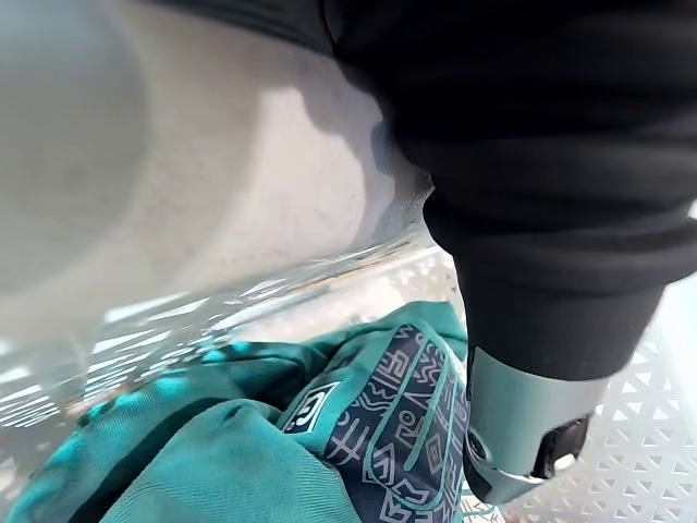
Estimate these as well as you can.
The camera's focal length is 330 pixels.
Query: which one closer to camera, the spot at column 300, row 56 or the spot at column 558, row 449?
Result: The spot at column 300, row 56
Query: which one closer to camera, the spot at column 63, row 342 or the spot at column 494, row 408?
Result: The spot at column 63, row 342
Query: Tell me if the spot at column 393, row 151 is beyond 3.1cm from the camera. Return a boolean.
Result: True
